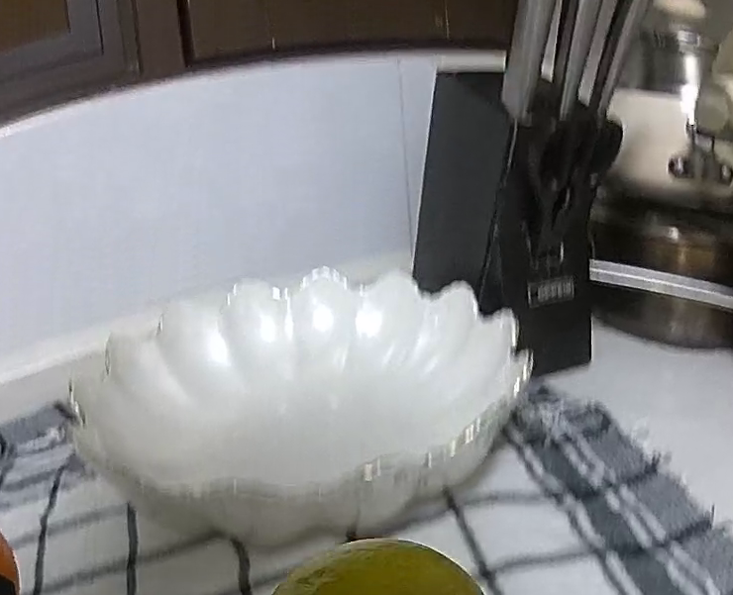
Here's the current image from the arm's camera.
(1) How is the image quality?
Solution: The image is somewhat soft and blurry, with bright reflections on shiny surfaces.
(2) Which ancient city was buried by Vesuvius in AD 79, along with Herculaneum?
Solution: Pompeii
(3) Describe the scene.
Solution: An empty white bowl with a scalloped, petal-like rim sits on a white and dark grey checked cloth. Behind it is a black knife block holding knives with silvery handles, with shiny metal items to the right. The top of a yellow-green object and a bit of something orange show at the bottom edge.
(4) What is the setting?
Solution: It looks like a kitchen counter with a checked cloth spread over part of it.
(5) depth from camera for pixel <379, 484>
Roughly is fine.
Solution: 256 millimeters
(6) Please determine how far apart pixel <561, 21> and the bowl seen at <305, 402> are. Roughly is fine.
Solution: 315 millimeters
